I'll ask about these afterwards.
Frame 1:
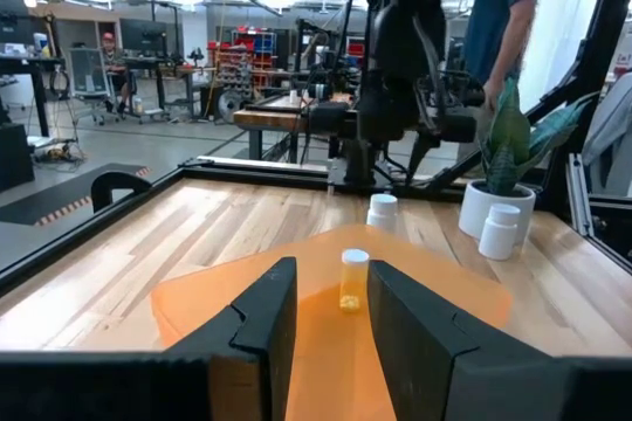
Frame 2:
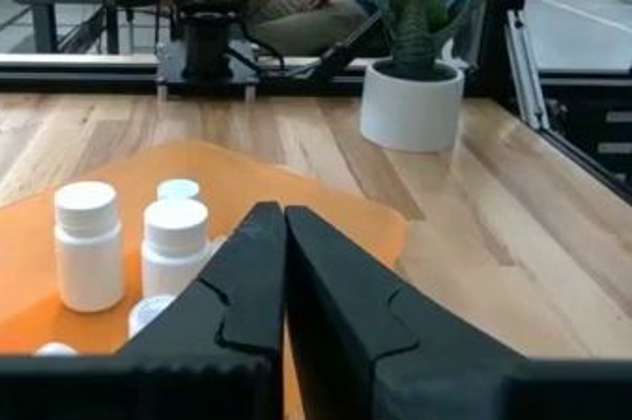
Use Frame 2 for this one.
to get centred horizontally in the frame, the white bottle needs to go right.
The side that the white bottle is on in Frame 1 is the right.
